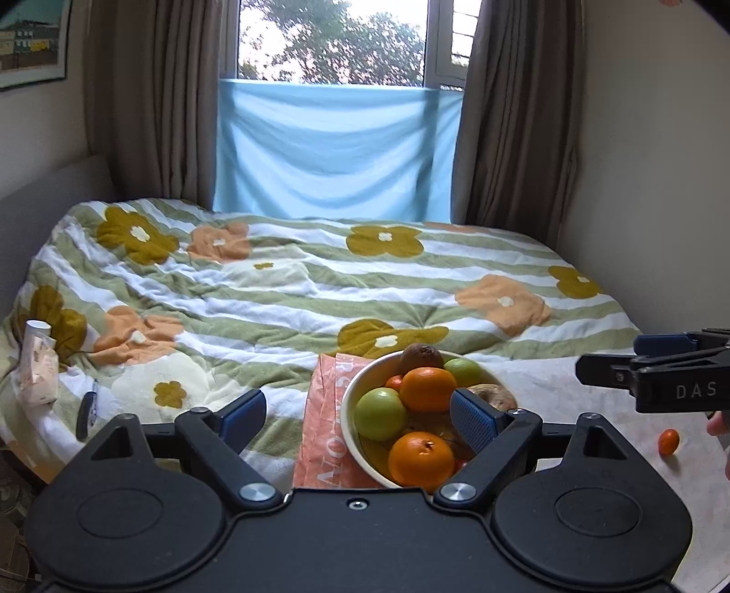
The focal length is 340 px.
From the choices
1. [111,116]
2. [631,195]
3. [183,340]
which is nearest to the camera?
[183,340]

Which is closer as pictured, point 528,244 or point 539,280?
point 539,280

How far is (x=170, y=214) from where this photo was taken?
1214 millimetres

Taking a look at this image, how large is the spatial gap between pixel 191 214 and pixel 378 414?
4.306ft

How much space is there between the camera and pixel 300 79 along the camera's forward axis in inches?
49.26

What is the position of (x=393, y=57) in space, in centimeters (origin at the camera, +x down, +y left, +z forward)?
(-119.1, -16.5, 122.0)

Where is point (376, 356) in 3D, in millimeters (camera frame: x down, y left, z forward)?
(83, -39, 722)

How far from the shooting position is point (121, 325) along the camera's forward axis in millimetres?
731

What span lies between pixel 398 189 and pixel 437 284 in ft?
2.59

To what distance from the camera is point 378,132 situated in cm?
141.2

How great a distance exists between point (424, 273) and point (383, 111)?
87.6cm

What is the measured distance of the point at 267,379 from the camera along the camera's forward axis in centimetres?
66.4

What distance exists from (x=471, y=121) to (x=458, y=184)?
32.0cm

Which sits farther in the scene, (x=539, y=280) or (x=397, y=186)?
(x=397, y=186)

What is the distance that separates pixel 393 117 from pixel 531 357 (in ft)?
4.00

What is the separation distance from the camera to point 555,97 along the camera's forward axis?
1.11 metres

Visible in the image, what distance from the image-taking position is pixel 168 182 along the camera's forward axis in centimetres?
127.6

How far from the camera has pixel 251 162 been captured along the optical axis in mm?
1443

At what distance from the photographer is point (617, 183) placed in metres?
0.99

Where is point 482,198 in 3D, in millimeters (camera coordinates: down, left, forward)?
(-570, -600, 1481)

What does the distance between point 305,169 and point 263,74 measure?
52.8 cm

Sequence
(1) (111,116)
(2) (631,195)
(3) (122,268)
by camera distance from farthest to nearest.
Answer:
(1) (111,116)
(2) (631,195)
(3) (122,268)
